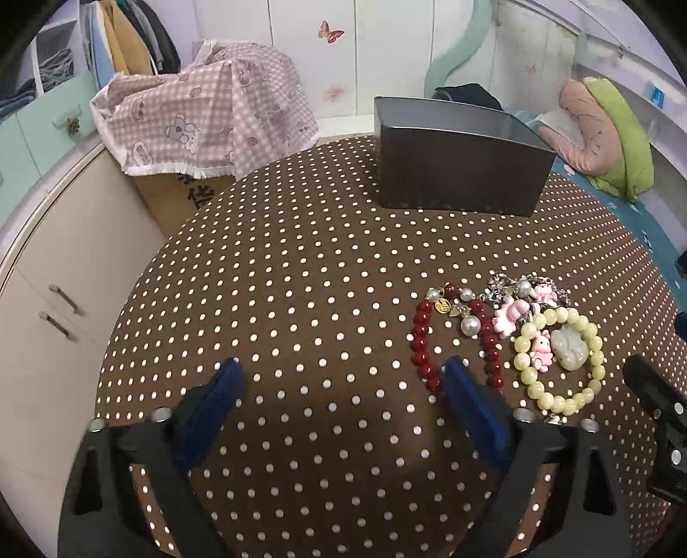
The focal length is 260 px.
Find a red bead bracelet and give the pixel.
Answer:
[419, 339]

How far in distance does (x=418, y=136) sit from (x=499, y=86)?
166.6cm

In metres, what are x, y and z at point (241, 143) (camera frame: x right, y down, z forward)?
(-0.254, -0.352, 0.544)

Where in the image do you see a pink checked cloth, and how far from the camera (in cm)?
(202, 112), 47.6 cm

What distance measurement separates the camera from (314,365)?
0.13m

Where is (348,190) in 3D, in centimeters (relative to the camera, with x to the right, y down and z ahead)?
(0.3, -8.3, 21.7)

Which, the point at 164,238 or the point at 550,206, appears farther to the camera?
the point at 164,238

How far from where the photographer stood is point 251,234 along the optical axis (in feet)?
0.63

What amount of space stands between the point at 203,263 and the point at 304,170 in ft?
0.45

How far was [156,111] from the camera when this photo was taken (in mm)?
445

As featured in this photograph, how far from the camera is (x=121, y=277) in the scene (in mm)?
575

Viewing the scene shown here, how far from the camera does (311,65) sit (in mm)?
963

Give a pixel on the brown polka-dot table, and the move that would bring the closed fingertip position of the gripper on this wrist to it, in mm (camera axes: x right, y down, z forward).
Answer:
(301, 279), offset (-27, -40, 32)

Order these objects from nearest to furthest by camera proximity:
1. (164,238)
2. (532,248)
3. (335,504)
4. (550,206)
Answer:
1. (335,504)
2. (532,248)
3. (550,206)
4. (164,238)

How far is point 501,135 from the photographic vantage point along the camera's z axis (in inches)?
8.16

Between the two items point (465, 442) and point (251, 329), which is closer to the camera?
point (465, 442)

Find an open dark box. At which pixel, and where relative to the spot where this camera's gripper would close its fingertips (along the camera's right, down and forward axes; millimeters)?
(455, 172), offset (80, -118, 36)

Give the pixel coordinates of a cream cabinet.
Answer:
(65, 241)

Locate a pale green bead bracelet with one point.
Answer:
(522,363)

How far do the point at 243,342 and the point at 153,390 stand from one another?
0.07 metres

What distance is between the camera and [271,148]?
1.994 ft

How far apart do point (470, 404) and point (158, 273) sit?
0.22m

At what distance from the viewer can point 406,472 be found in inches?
3.75
